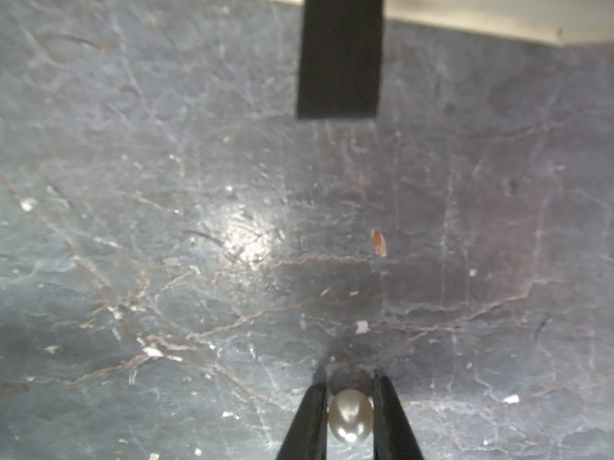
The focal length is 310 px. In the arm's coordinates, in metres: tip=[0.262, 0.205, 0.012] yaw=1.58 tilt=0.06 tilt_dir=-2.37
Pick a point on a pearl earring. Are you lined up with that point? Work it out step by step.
Pearl earring: at (351, 415)
Where the gripper would land: (347, 410)
Error right in the picture ~ 0.001 m
Error up in the picture ~ 0.001 m
Picture right, in the arm's axes = (cos(yaw), sin(yaw)) = (cos(1.58), sin(1.58)) = (-0.009, 1.000)
Picture up, in the arm's axes = (-sin(yaw), cos(yaw)) = (-1.000, -0.009)
Move = error right * picture right + error up * picture up = 0.001 * (-0.009, 1.000) + 0.001 * (-1.000, -0.009) = (-0.001, 0.001) m
New position = tip + move = (0.262, 0.205) + (-0.001, 0.001) = (0.261, 0.206) m
Distance to move = sqrt((-0.001)**2 + 0.001**2) = 0.001 m
Lined up (within 0.02 m)? 0.001 < 0.02, so yes
